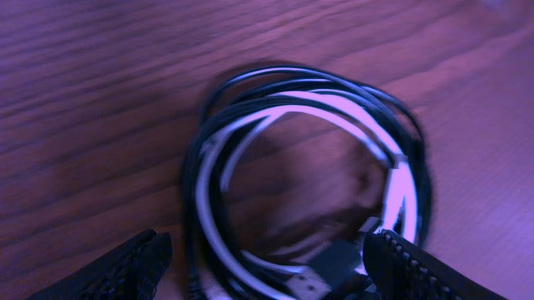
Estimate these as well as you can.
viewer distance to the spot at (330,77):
14 centimeters
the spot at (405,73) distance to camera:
17 centimeters
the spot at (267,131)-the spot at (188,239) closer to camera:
the spot at (188,239)
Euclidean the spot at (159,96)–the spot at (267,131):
6 centimeters
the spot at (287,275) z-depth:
12 centimeters
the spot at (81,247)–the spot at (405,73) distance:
20 centimeters
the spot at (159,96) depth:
13 centimeters
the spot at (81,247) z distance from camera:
11 centimeters
